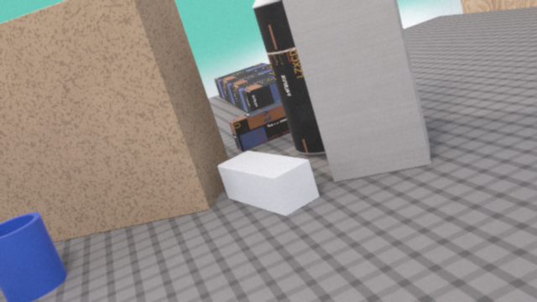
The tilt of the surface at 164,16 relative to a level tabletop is 90°.
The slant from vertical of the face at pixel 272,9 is 0°.
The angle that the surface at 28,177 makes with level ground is 90°.
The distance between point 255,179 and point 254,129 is 15.6 centimeters.
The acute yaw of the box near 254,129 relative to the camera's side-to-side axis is 21°.
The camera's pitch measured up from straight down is 74°.
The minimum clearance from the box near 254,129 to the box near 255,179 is 9.7 centimeters.
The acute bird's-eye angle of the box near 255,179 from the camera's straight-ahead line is 30°.
